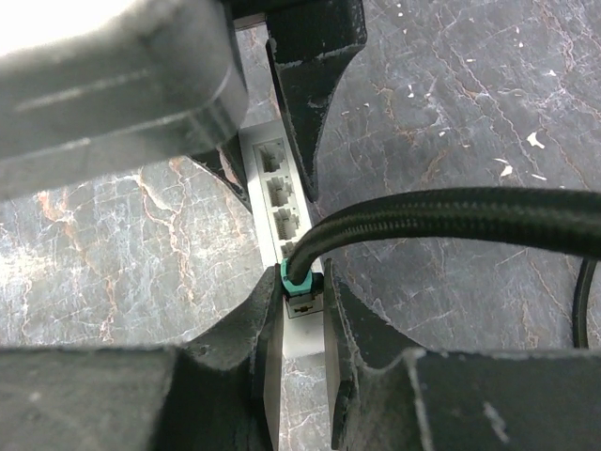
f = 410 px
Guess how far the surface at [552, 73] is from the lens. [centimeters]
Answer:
23.9 centimeters
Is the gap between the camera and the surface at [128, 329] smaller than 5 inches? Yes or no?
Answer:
no
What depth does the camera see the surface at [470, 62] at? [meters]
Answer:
0.249 meters
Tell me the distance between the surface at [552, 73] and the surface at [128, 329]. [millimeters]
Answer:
293 millimeters
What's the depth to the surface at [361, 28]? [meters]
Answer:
0.089 meters
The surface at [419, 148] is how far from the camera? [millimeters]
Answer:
239 millimeters
